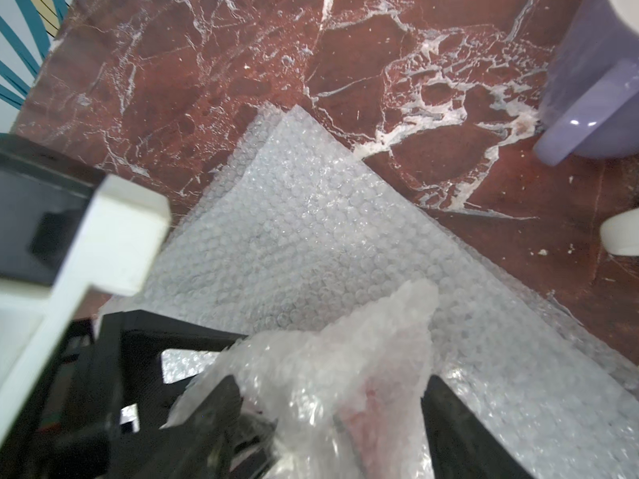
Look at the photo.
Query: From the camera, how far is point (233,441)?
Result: 0.093m
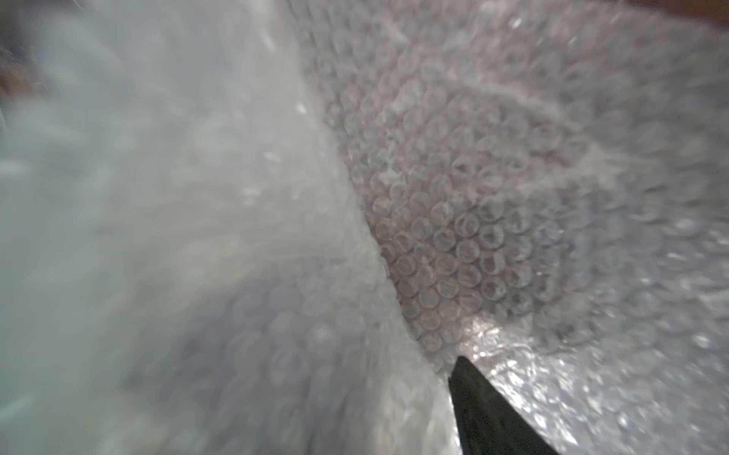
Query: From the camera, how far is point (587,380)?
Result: 0.103m
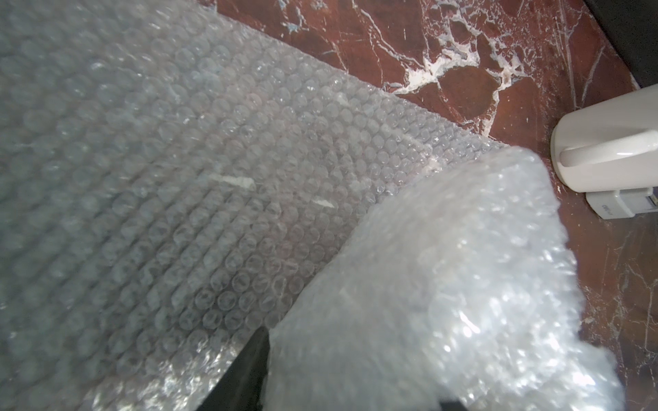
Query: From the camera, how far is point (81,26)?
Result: 0.106m
